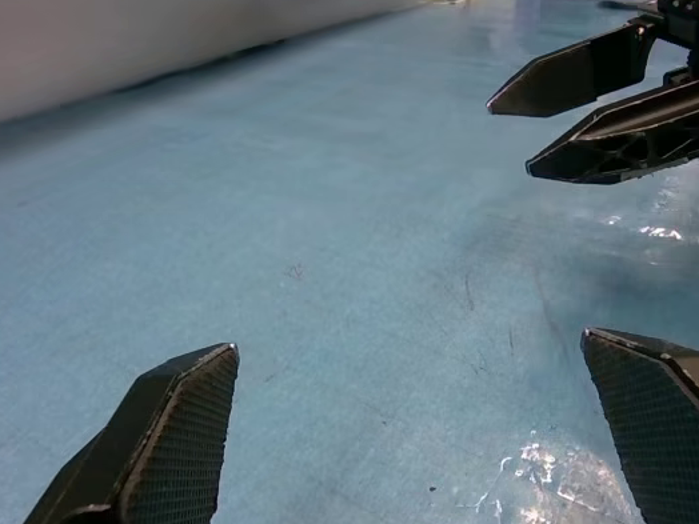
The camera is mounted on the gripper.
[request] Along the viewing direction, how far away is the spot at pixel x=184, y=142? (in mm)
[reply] 436 mm
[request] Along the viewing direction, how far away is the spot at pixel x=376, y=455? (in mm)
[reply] 178 mm
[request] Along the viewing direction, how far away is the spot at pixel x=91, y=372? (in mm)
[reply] 218 mm
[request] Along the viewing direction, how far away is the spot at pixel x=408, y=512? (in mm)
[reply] 160 mm
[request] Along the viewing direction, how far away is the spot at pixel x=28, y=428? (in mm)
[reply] 194 mm
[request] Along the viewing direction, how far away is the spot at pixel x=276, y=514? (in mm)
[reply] 161 mm
